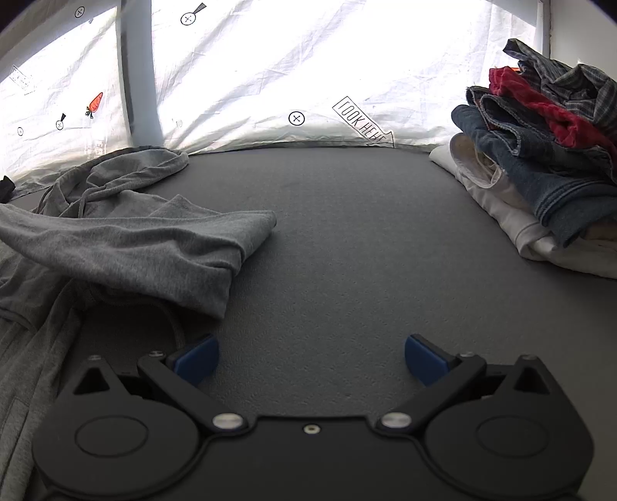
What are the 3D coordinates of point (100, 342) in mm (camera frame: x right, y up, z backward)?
(-144, -51, -148)

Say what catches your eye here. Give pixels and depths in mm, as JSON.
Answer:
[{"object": "hoodie", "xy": [127, 239], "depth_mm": 143}]

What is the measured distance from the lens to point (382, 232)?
0.256 metres

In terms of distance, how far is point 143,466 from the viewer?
0.120 feet

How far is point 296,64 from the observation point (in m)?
0.410

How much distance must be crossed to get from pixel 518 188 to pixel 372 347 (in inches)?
8.51

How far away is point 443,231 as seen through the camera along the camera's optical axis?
25.9 cm

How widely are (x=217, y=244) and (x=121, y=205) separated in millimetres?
232

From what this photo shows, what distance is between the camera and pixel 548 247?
0.647 feet

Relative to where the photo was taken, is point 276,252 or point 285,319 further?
point 276,252

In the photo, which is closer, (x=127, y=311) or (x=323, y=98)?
(x=127, y=311)

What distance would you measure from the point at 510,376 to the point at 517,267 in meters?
0.197

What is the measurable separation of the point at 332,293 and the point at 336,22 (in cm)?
46.6

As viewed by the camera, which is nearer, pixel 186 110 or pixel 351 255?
pixel 351 255

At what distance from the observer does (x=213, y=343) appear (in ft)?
0.420

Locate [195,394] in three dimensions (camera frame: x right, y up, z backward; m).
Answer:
(-0.031, -0.033, -0.065)

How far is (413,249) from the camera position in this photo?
0.769 ft

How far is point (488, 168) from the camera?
312 mm
